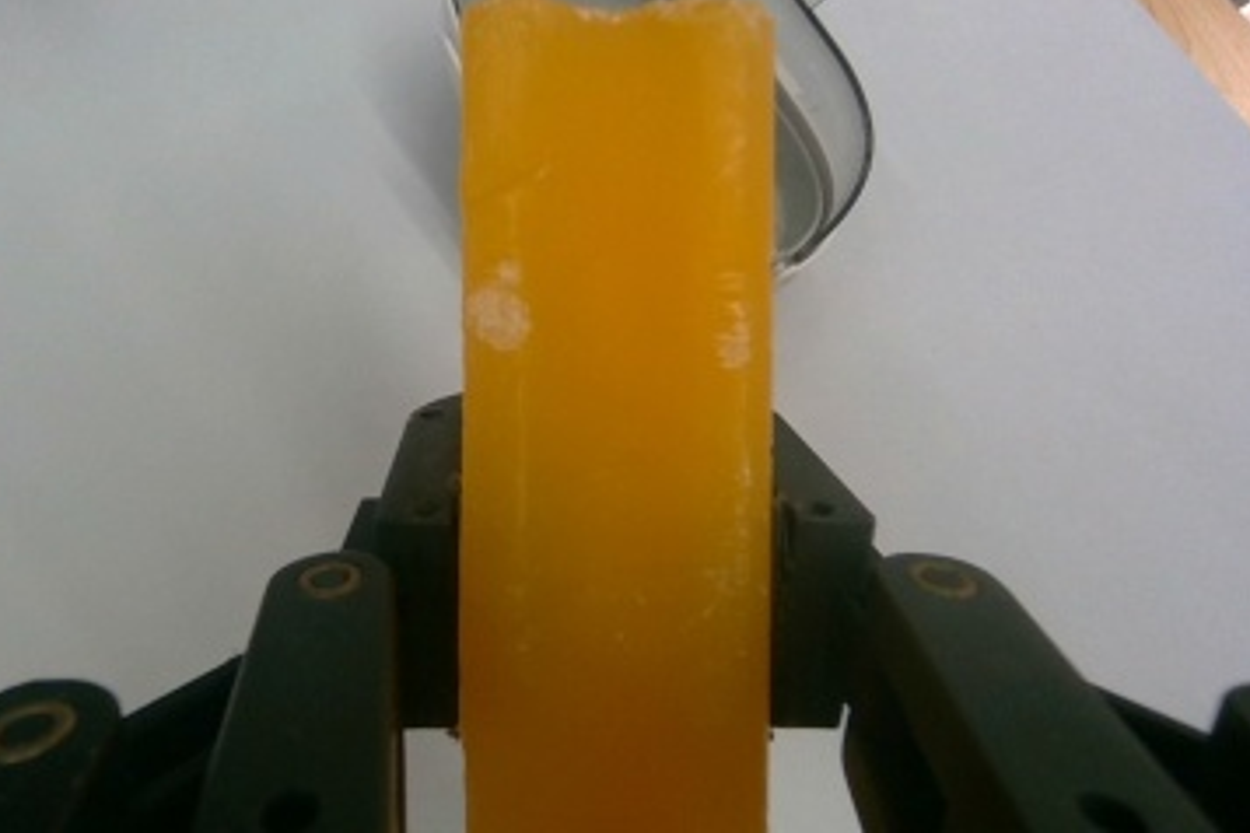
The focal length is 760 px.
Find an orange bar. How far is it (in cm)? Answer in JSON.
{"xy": [614, 589], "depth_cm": 7.4}
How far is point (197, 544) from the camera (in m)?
0.217
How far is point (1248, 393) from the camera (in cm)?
25.1
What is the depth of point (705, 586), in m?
0.074
